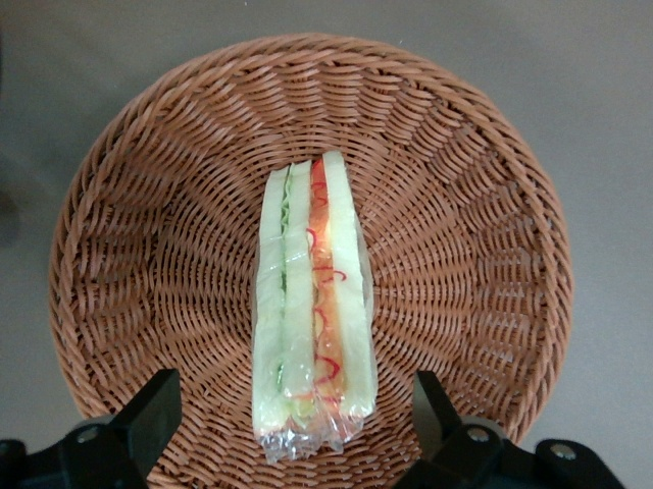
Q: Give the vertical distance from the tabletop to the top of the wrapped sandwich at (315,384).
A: around 12.9 centimetres
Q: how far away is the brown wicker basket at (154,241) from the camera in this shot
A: around 25.6 centimetres
